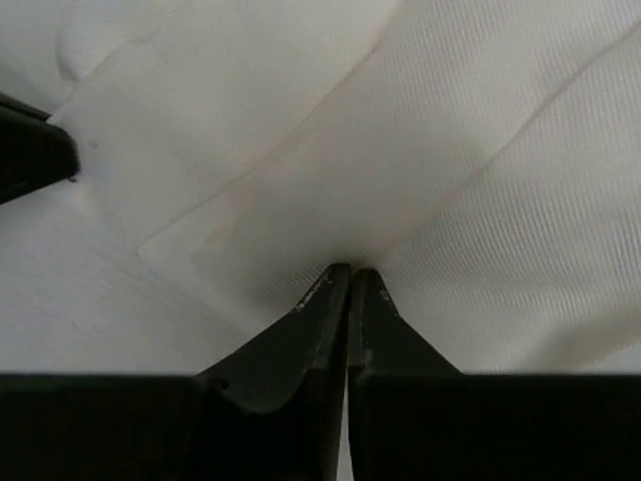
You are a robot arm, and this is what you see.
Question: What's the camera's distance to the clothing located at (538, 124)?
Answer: approximately 13 cm

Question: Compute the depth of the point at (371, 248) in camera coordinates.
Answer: approximately 16 cm

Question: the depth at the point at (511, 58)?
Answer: approximately 13 cm

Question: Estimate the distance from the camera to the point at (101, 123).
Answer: approximately 16 cm

